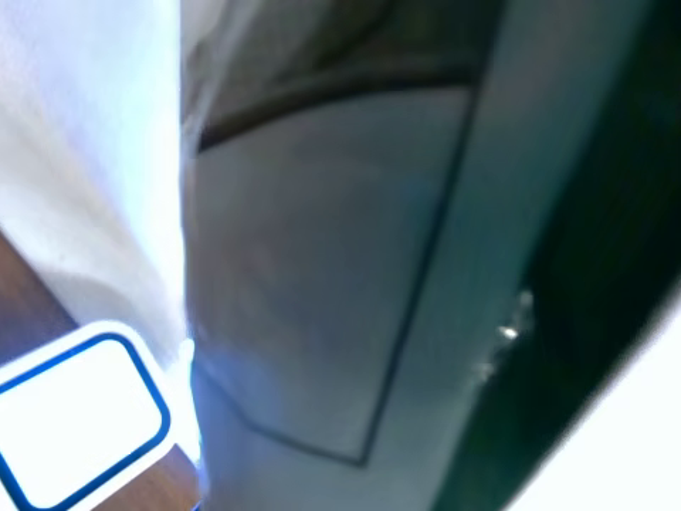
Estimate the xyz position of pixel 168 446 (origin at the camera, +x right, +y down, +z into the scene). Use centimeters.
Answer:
(-10.1, 11.2, 26.3)

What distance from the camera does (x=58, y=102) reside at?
0.826ft

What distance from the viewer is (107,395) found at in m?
0.252

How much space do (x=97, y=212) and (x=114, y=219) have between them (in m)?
0.014

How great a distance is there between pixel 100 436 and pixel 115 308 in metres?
0.099

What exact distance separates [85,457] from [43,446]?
2.2 centimetres

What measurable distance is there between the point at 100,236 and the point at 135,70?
117mm

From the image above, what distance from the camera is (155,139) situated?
24.3 cm

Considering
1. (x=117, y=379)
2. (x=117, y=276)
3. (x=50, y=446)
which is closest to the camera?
(x=50, y=446)

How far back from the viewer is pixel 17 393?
0.743 ft

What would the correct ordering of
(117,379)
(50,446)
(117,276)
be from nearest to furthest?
1. (50,446)
2. (117,379)
3. (117,276)

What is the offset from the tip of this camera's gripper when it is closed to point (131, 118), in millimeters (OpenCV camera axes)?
(-107, -109, 147)

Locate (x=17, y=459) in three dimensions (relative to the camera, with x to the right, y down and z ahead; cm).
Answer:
(-16.2, 10.2, 21.8)

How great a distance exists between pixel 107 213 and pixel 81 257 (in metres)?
0.050

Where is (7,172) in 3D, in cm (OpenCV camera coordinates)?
(-22.4, -5.6, 29.2)

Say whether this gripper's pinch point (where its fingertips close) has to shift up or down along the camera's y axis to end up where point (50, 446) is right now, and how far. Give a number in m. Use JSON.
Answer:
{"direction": "down", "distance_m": 0.065}

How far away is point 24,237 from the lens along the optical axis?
1.041 ft

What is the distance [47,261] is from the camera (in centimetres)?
32.0

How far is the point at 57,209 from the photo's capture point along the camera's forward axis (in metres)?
0.292

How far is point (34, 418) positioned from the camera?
22.8 centimetres

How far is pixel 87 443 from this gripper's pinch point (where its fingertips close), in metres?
0.207

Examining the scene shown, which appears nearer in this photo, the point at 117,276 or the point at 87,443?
the point at 87,443

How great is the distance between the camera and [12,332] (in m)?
0.296

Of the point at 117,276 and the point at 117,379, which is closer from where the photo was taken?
the point at 117,379

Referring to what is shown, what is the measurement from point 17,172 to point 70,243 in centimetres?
5.6
